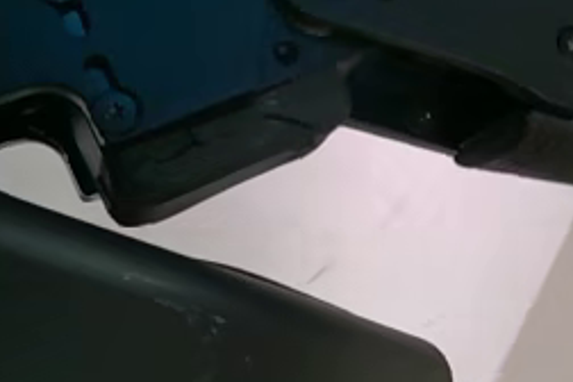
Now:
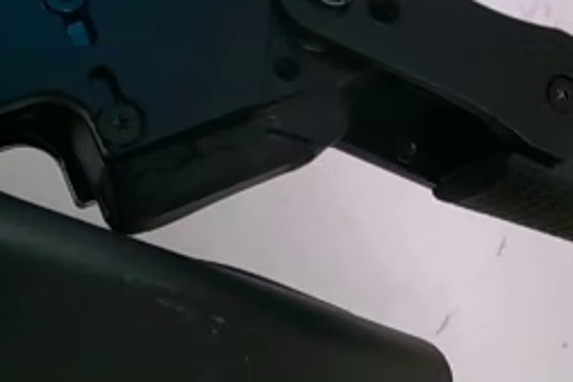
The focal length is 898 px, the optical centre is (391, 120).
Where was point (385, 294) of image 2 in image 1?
[265, 229]
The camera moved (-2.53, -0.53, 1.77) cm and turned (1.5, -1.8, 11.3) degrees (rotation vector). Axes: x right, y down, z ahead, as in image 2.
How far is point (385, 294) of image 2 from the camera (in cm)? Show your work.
Match in image 1: (265, 229)
Lens distortion: small
With the camera's turn undone = (265, 229) rotated by (-1.5, 1.8, -11.3) degrees = (319, 272)
Parallax in x = 319 - 385 = -66 px
Pixels from centre = 319 - 391 = -72 px
Depth = (focal length * move right - pixels from centre * move ahead) / parallax = (898 * (-2.53) - (-72) * 1.77) / (-66) = (-2271.94 - (-127.44)) / (-66) = -2144.5 / (-66) = 32.5 cm
